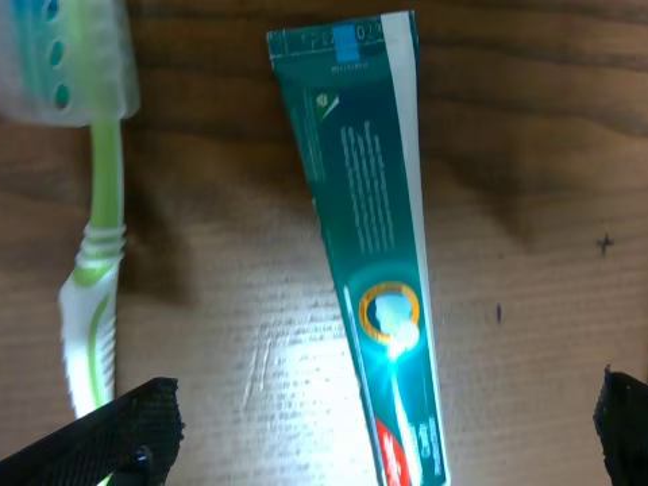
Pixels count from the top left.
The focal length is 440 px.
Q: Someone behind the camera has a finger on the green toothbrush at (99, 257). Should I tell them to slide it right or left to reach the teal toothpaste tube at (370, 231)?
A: Right
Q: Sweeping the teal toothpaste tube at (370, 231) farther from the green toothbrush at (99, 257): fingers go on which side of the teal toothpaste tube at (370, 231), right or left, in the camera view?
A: Left
